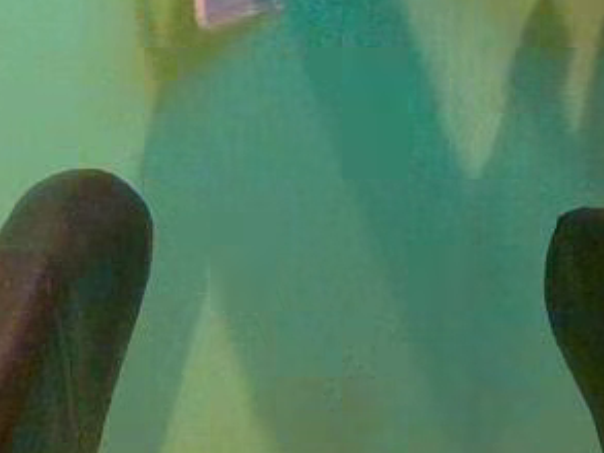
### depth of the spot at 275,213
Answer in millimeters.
I'd estimate 213 mm.

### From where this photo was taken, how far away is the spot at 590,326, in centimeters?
About 9.5 cm from the camera.

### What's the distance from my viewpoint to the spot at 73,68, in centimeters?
It's about 19.9 cm away.

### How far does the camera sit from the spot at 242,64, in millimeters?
It's about 202 mm away.

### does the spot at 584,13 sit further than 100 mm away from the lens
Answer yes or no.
Yes.

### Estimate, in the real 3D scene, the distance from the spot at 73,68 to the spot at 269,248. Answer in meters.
That's roughly 0.066 m.

